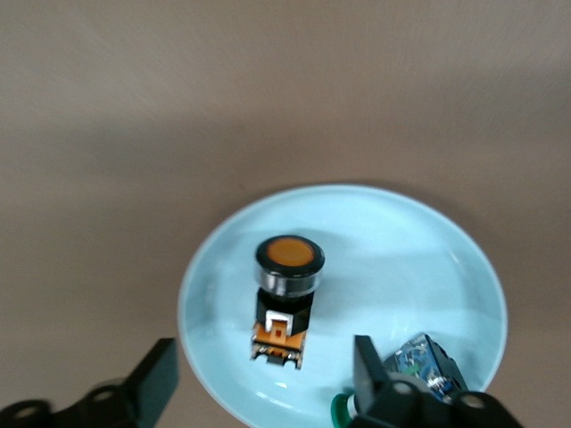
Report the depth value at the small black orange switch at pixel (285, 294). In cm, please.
16.5
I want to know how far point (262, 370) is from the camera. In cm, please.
23.5
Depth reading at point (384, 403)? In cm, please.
10.1
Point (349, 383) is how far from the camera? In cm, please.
23.0
